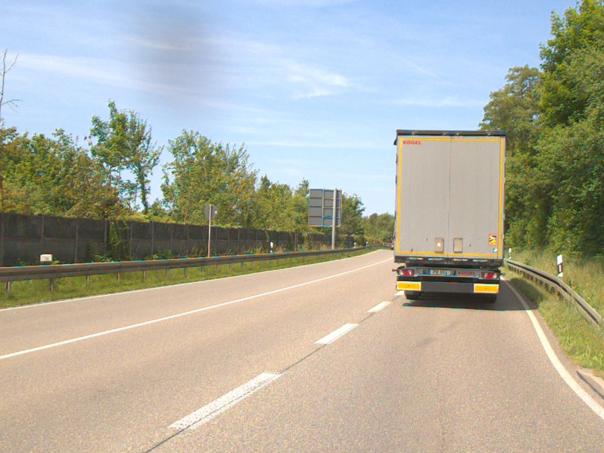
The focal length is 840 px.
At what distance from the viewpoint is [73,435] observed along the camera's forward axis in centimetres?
643

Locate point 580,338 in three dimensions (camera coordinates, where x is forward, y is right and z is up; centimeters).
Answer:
(1287, 431, -166)

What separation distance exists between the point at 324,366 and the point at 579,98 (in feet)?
81.6

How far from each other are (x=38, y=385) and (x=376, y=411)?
3588mm

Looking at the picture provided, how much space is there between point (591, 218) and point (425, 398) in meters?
33.2

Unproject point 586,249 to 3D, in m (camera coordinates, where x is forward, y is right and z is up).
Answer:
(42.17, 14.40, -1.08)

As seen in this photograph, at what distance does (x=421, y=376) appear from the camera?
9621mm

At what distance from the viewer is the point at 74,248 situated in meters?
25.3

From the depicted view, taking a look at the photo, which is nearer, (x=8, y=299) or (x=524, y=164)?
(x=8, y=299)

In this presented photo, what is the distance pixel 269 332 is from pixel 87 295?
9.38 meters

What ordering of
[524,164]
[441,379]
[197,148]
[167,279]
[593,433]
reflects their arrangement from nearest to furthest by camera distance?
[593,433] < [441,379] < [167,279] < [197,148] < [524,164]

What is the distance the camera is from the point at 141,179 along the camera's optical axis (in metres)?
46.2

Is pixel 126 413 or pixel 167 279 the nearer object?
pixel 126 413

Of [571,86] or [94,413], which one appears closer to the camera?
[94,413]

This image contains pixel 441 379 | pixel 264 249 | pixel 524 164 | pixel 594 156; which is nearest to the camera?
pixel 441 379

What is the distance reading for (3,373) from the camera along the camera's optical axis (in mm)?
9664

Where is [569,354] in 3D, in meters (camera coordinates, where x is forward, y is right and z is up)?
(12.00, 3.86, -1.75)

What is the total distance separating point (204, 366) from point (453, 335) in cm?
515

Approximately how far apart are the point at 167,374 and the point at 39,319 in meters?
7.27

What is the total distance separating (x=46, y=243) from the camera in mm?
23743

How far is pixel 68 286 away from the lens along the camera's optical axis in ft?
73.5

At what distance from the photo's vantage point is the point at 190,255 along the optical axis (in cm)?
3586

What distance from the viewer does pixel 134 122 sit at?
49.9 metres
